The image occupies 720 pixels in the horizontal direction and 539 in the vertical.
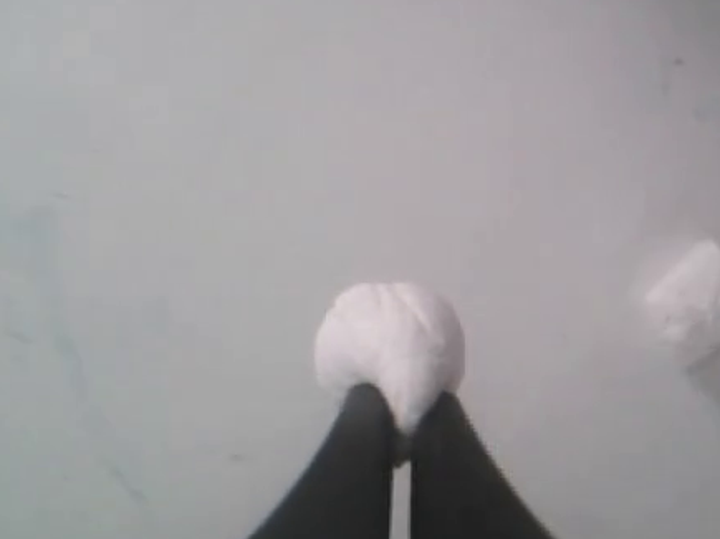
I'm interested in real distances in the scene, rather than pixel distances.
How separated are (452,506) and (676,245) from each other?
0.519 feet

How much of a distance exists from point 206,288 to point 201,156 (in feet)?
0.12

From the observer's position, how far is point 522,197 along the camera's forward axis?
0.725ft

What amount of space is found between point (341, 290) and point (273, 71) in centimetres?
6.2

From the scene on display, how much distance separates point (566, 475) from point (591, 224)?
71 mm

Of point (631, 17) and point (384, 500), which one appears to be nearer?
point (384, 500)

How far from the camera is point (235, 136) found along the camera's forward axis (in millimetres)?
223

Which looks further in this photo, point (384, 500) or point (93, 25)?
point (93, 25)

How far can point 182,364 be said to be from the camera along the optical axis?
0.23m

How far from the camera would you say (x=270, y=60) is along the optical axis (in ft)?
0.72

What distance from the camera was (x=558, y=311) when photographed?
0.736 feet

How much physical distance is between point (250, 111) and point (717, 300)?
0.444 ft

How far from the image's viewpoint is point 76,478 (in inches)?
9.39

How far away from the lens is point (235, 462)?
9.25 inches

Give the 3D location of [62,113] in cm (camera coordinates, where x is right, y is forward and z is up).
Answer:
(-8.0, 22.4, 4.2)

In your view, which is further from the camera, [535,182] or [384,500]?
[535,182]

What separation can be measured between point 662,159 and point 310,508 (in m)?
0.17

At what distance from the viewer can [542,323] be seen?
0.738ft

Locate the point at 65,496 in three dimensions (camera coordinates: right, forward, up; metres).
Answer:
(-0.082, 0.239, -0.064)

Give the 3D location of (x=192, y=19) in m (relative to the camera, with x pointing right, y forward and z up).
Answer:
(-0.044, 0.218, 0.067)

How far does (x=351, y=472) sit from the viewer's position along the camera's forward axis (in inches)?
3.63
